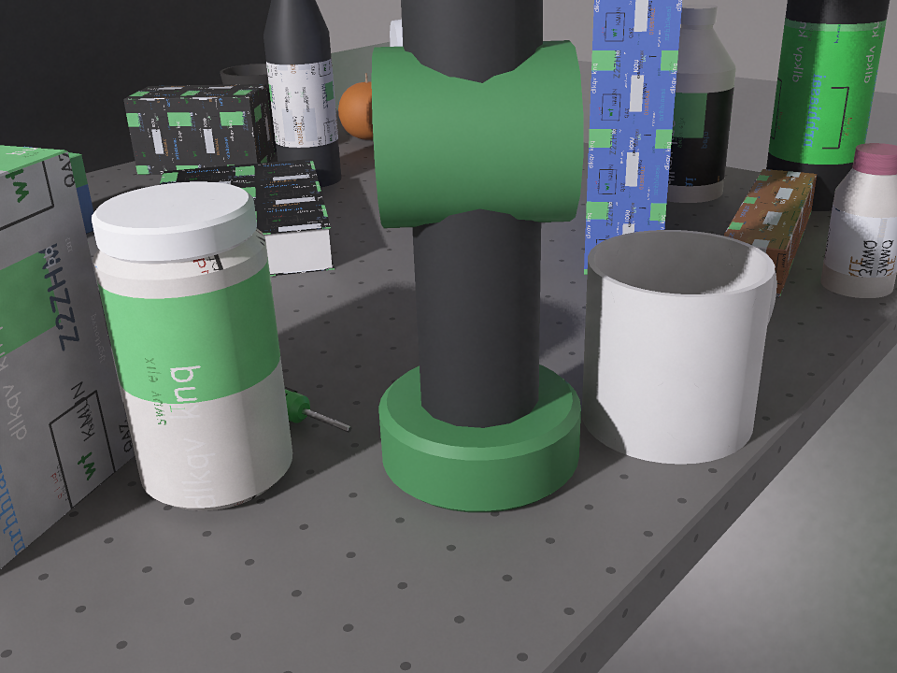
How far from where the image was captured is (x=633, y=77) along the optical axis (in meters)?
0.592

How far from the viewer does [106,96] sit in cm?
104.3

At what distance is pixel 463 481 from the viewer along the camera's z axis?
401 mm

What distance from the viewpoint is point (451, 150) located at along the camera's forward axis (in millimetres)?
347

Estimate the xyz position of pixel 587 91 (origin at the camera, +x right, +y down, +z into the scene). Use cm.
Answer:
(75.6, -133.7, 497.3)

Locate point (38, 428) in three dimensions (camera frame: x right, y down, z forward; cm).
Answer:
(-17.8, 4.0, 39.7)

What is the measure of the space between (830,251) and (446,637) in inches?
16.15

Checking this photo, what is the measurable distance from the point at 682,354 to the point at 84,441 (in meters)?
0.280

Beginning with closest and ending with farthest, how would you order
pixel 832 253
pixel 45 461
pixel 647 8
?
pixel 45 461, pixel 647 8, pixel 832 253

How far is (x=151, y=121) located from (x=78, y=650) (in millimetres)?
671

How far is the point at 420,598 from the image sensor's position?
36.4 cm

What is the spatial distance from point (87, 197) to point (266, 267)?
0.439 meters

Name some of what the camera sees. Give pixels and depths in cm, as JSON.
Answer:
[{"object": "jar", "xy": [194, 341], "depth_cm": 37.7}, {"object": "bottle", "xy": [700, 109], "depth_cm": 76.2}]

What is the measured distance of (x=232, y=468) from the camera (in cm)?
40.8

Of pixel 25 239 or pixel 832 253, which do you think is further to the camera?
pixel 832 253

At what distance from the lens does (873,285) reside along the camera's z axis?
23.75 inches

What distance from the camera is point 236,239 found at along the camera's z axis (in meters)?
0.376

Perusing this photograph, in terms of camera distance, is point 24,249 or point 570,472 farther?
point 570,472
